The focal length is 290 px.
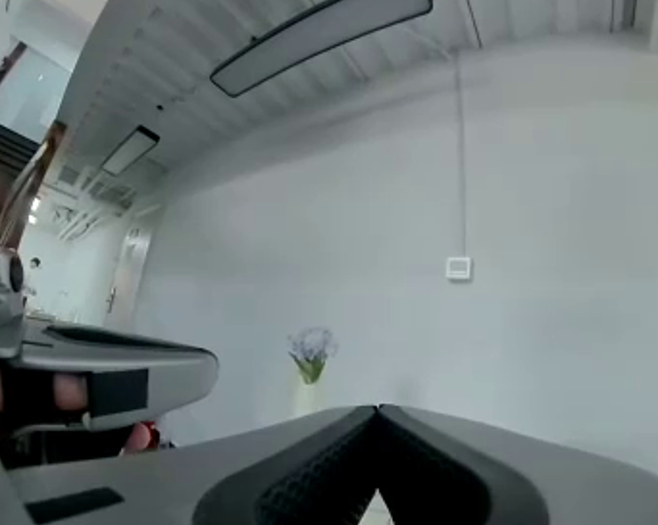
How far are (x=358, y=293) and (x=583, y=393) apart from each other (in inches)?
35.42

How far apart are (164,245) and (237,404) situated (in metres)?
1.70

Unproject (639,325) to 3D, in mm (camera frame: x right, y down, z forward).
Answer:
(928, 200, 572)

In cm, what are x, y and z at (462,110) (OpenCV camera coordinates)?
(59.5, -71.0, 115.6)

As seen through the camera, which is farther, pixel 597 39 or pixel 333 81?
pixel 333 81

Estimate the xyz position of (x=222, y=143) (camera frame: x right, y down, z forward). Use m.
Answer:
(-0.957, -1.034, 2.446)

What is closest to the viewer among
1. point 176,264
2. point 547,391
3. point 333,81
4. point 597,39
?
point 547,391

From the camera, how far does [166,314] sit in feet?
7.10

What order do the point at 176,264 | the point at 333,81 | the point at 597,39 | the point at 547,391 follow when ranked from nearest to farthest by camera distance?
the point at 547,391
the point at 597,39
the point at 333,81
the point at 176,264

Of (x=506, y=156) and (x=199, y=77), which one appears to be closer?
(x=506, y=156)

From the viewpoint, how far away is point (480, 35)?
1.13 metres

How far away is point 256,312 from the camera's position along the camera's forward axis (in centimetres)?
154.5

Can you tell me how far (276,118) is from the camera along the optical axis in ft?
6.69

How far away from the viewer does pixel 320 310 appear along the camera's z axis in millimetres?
1303

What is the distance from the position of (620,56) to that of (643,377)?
1.38 meters

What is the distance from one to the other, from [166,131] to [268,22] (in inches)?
62.03

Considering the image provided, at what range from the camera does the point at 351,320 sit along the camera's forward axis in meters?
1.19

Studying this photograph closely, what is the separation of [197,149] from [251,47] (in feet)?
5.65

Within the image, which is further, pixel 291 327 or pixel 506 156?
pixel 291 327

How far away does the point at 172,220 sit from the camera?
257.6 cm

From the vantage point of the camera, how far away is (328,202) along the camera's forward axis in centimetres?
146.1

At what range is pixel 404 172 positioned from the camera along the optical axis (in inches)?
48.97

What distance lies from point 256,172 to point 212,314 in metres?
0.97
